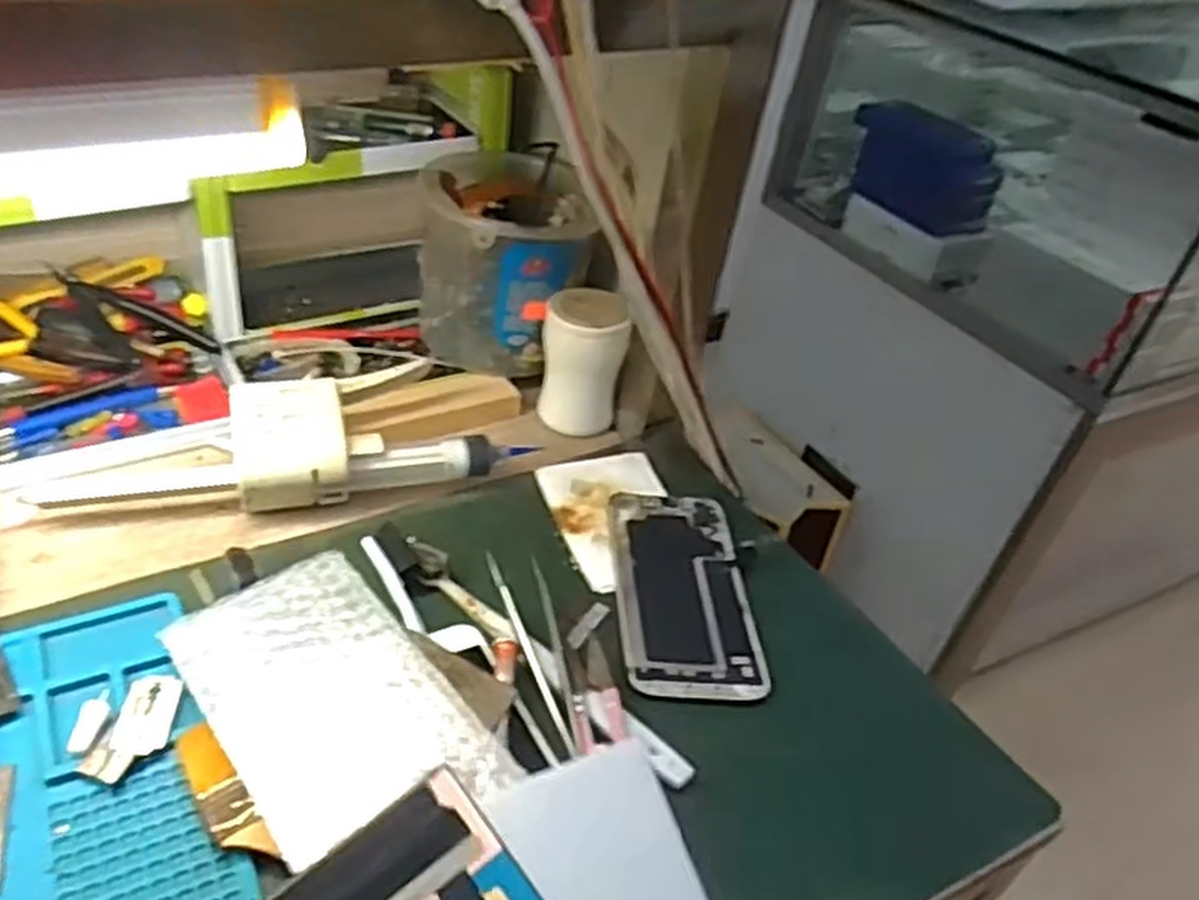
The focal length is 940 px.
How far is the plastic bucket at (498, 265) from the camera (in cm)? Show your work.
Endpoints: (511, 152), (511, 379)
Physical size ≈ 15.4 cm
Apparent size = 379 − 152 = 227 px
Depth = focal length × physical size ÷ apparent size = 940 × 15.4 ÷ 227 = 63.8 cm
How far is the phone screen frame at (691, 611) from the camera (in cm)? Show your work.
Endpoints: (674, 497), (701, 701)
Physical size ≈ 11.2 cm
Apparent size = √((701 − 674)² + (701 − 497)²) = 206 px
Depth = focal length × physical size ÷ apparent size = 940 × 11.2 ÷ 206 = 51.1 cm
